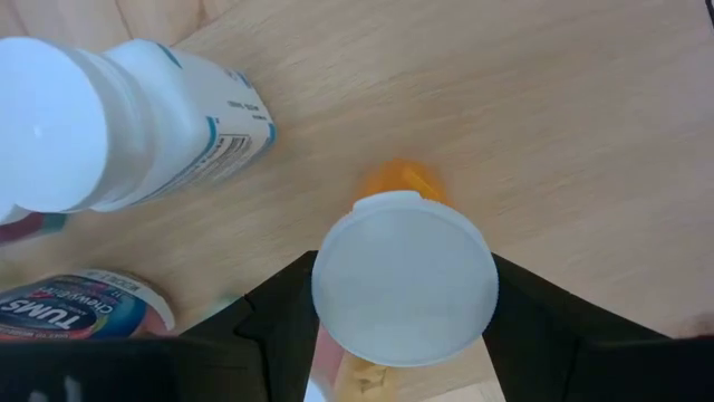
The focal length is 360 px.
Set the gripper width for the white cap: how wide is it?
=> 1.7 in
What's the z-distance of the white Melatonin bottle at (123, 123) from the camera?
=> 3.1 in
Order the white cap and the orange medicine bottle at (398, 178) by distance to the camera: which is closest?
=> The white cap
